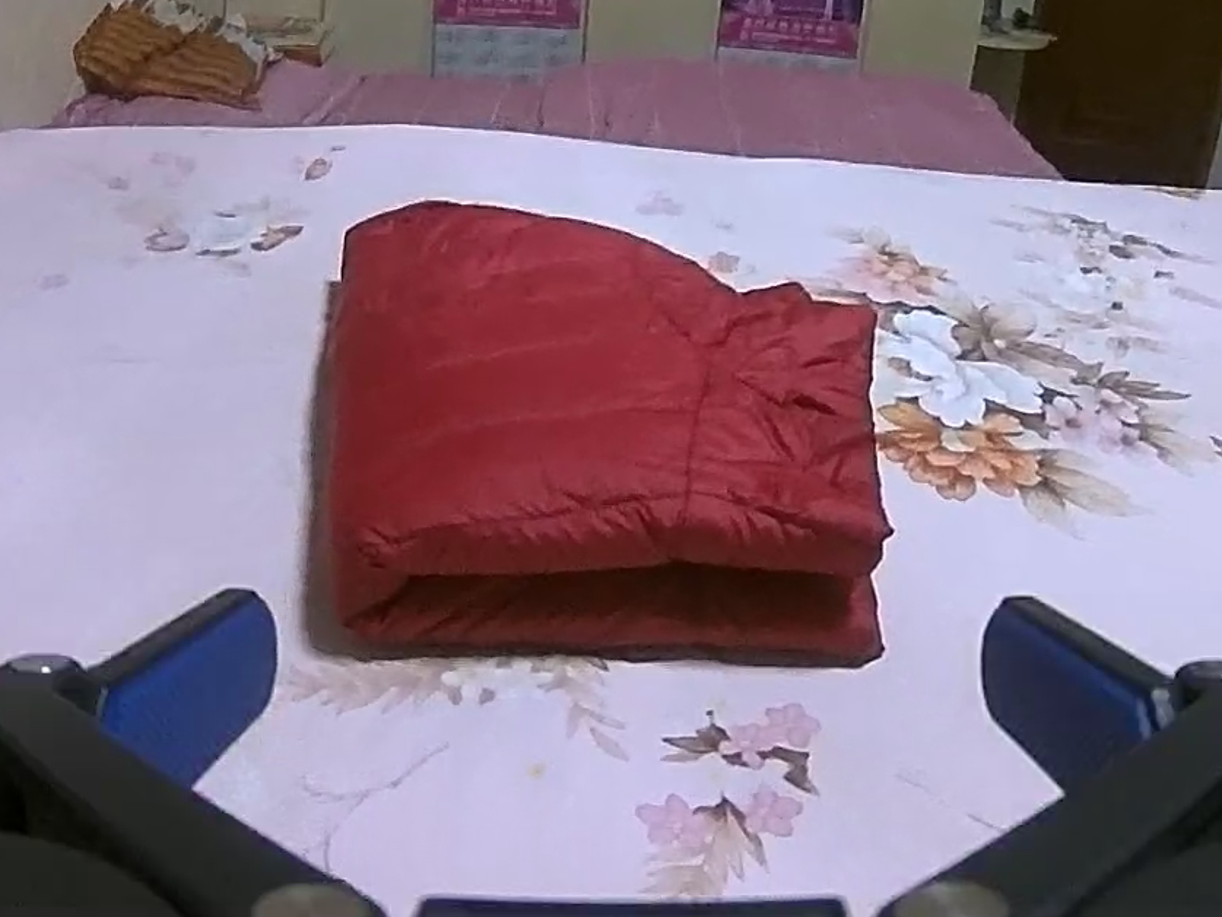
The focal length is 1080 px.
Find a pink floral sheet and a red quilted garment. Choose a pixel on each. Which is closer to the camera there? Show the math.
Pink floral sheet: pixel (15, 411), depth ~ 48.7 cm
Red quilted garment: pixel (583, 444), depth ~ 40.9 cm
Depths: 40.9 < 48.7
Closer to the camera: red quilted garment
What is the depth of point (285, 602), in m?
0.401
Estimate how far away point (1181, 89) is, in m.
3.275
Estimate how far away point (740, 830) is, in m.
0.331
